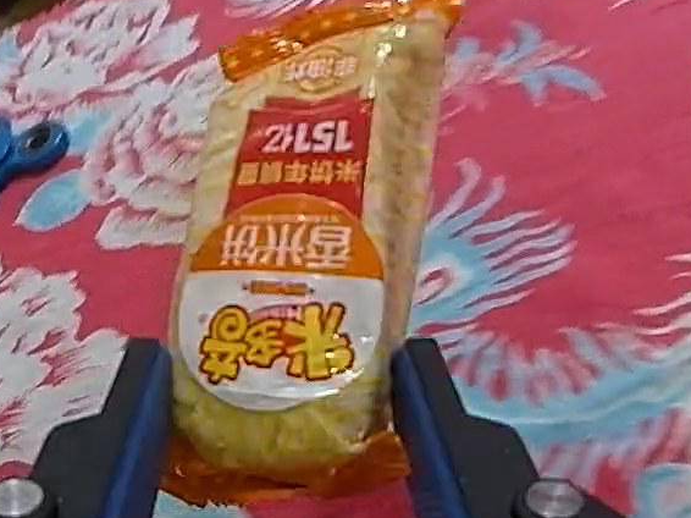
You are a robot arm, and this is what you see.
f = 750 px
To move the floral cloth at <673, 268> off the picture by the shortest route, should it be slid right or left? right
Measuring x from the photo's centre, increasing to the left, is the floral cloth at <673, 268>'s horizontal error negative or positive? negative
